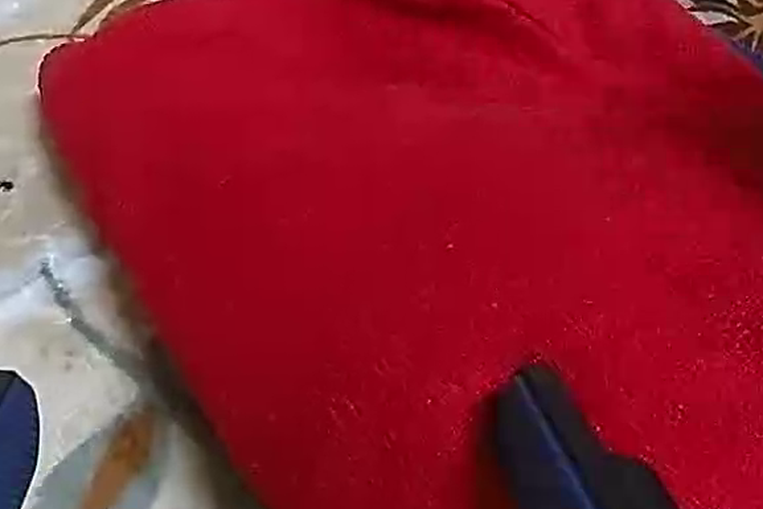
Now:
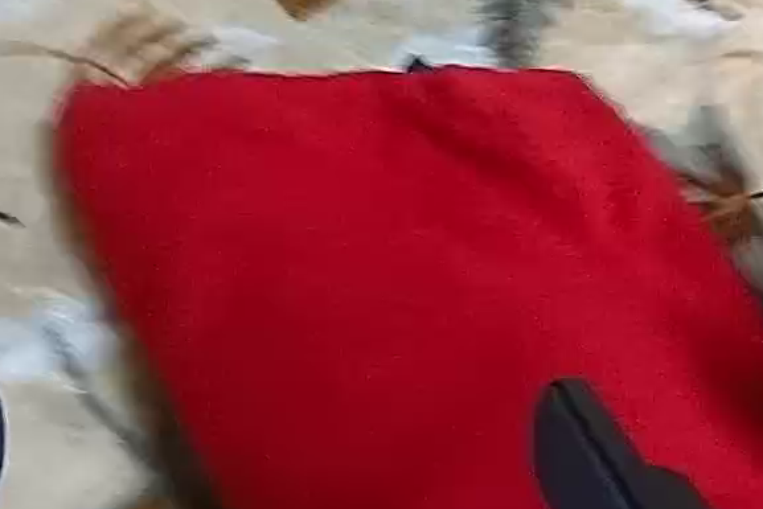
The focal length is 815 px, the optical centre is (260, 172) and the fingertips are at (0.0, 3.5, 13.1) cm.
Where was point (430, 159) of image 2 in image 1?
[382, 25]
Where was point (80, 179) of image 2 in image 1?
[59, 131]
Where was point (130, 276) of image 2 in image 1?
[109, 206]
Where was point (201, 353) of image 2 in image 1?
[181, 262]
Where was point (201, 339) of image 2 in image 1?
[180, 247]
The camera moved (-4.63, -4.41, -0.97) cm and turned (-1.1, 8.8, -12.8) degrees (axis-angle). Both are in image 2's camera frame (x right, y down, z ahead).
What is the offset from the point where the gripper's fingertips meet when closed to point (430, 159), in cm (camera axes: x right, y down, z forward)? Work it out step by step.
Same point in image 1: (382, 25)
Lens distortion: small
Without the rotation = (382, 25) rotated by (1.1, -8.8, 12.8) degrees = (288, 28)
Disparity in x = 288 - 430 = -142 px
Pixels from centre = 288 - 260 = 28 px
Depth = (focal length · move right - pixels from centre · move ahead) / disparity = (815 · (-4.63) - 28 · (-0.97)) / (-142) = (-3773.45 - (-27.16)) / (-142) = -3746.29 / (-142) = 26.4 cm
Right of the camera = (x - centre x) · depth / focal length = (430 - 260) · 26.4 / 815 = 5.5 cm
Down from the camera = (y - centre y) · depth / focal length = (159 - 172) · 26.4 / 815 = -0.4 cm
From the fingertips = (right, down, depth) - fingertips = (5.5, -0.4, 26.4) - (0.0, 3.5, 13.1) = (5.5, -3.9, 13.3) cm
Between the fingers? no
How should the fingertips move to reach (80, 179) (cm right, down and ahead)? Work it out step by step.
Same point in image 1: (59, 131)
Lens distortion: small
Without the rotation = (59, 131) rotated by (1.1, -8.8, 12.8) degrees = (-63, 53)
Disparity in x = -63 - 80 = -143 px
Pixels from centre = -63 - 260 = -323 px
Depth = (focal length · move right - pixels from centre · move ahead) / disparity = (815 · (-4.63) - (-323) · (-0.97)) / (-143) = (-3773.45 - 313.31) / (-143) = -4086.76 / (-143) = 28.6 cm
Right of the camera = (x - centre x) · depth / focal length = (80 - 260) · 28.6 / 815 = -6.3 cm
Down from the camera = (y - centre y) · depth / focal length = (179 - 172) · 28.6 / 815 = 0.2 cm
From the fingertips = (right, down, depth) - fingertips = (-6.3, 0.2, 28.6) - (0.0, 3.5, 13.1) = (-6.3, -3.3, 15.5) cm
Between the fingers? no
